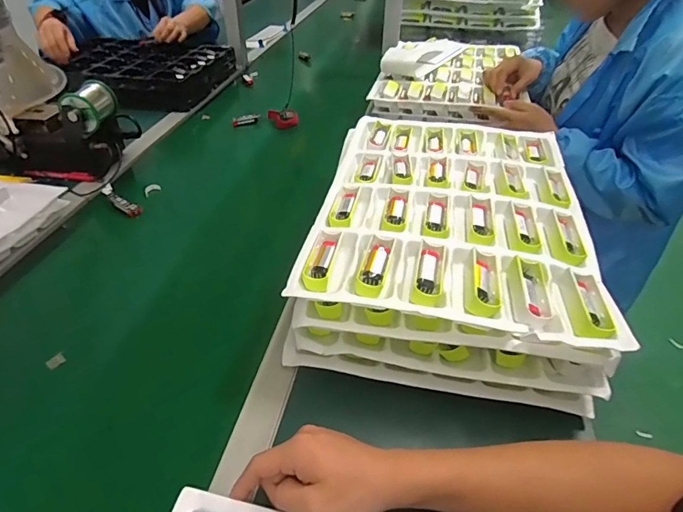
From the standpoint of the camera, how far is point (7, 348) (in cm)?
55.9

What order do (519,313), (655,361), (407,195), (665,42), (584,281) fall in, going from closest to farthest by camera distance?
(519,313), (584,281), (407,195), (665,42), (655,361)

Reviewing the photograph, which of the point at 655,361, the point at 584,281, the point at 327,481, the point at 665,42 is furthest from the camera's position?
the point at 655,361

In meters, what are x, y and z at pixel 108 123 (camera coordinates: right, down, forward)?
(-0.427, -0.243, 0.802)

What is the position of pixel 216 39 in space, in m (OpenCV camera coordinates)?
(-0.414, -0.714, 1.460)

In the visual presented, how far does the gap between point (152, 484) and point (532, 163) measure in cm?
69.5

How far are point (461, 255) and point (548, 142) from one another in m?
0.327

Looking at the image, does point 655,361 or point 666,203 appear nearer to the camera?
point 666,203

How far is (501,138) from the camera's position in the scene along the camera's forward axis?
69.5 cm

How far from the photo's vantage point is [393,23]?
1.129 m

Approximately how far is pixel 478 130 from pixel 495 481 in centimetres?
55.0

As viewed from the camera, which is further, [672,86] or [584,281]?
[672,86]

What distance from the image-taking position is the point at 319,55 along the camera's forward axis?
7.467 feet

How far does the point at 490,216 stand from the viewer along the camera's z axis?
536mm

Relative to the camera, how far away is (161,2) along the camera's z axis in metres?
1.381

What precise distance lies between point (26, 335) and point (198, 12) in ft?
3.610

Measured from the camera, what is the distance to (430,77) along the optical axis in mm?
987

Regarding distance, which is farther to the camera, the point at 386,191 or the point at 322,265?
the point at 386,191

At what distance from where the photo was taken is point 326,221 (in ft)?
1.748

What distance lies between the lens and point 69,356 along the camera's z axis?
1.991 ft

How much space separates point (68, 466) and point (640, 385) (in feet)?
4.960

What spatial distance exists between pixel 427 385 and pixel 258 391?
17.5cm

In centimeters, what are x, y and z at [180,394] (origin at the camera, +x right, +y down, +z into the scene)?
(-24.6, 21.1, 67.3)
